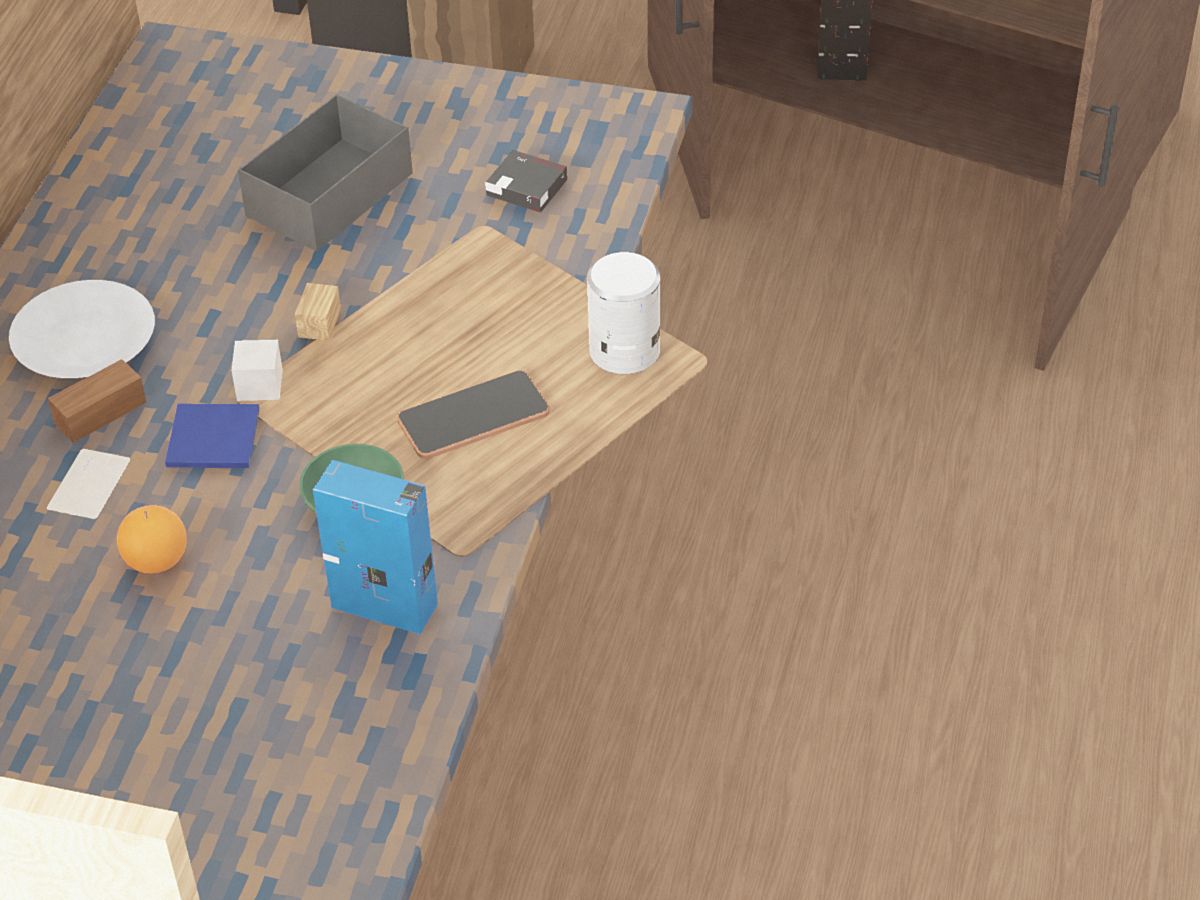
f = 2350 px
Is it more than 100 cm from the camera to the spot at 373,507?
yes

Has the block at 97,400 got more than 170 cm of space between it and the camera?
yes

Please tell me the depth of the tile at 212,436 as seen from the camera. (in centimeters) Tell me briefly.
Around 238 cm.

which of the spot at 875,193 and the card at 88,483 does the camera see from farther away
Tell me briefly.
The spot at 875,193.

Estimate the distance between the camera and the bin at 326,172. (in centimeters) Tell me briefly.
It's about 269 cm away.

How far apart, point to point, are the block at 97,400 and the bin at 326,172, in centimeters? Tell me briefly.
About 45 cm, straight-line.

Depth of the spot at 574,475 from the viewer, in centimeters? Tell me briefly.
The spot at 574,475 sits about 323 cm away.

